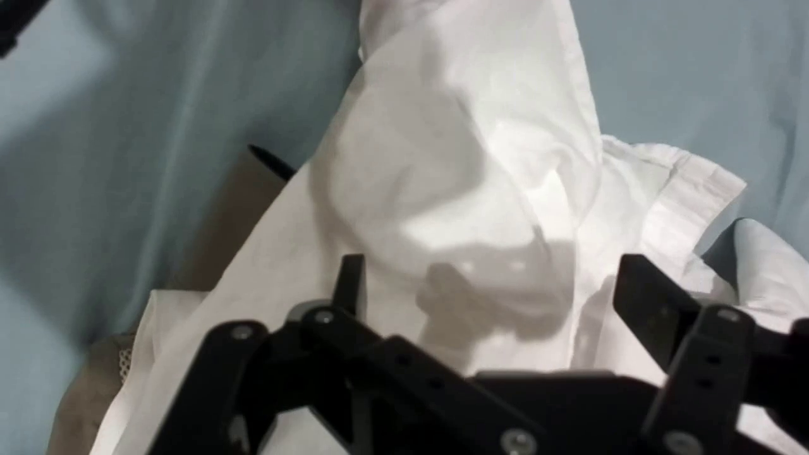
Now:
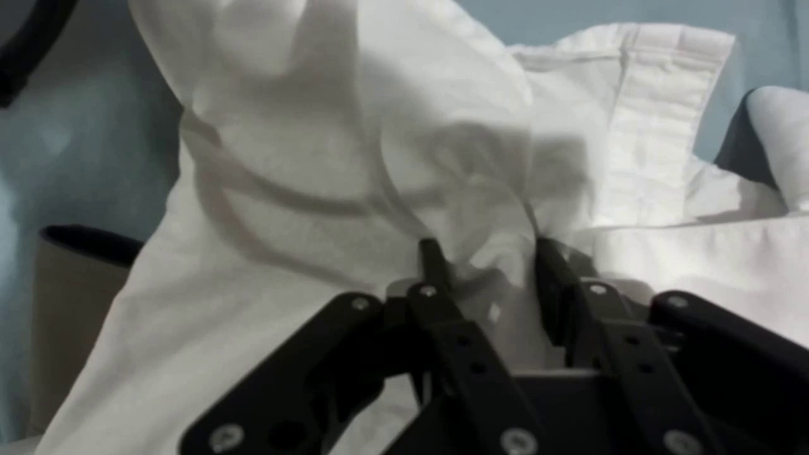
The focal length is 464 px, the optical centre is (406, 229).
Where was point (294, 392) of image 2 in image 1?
on the gripper
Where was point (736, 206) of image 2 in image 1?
[708, 291]
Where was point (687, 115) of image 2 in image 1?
[699, 222]
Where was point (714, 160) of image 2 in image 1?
[701, 256]
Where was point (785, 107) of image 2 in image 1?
[759, 238]
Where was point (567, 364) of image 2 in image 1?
moved
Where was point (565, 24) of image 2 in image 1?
[643, 133]
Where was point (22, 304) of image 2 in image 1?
[204, 191]
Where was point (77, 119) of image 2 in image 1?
[299, 77]
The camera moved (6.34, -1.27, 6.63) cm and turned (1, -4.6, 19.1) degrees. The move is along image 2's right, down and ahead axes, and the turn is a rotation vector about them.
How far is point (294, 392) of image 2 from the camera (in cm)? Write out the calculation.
In image 1: it moves with the camera, so can't triangulate
Estimated depth ~ 9.0 cm
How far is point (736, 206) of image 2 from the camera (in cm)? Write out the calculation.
In image 1: (708, 291)
Lens distortion: small
Corrected for the turn = (708, 291) rotated by (-1, 4.6, -19.1) degrees = (769, 188)
Disparity in x = 769 - 736 = 33 px
Pixels from centre = 769 - 406 = 363 px
Depth = (focal length * move right - pixels from centre * move ahead) / disparity = (464 * 6.34 - 363 * 6.63) / 33 = (2941.76 - 2406.69) / 33 = 535.07 / 33 = 16.2 cm
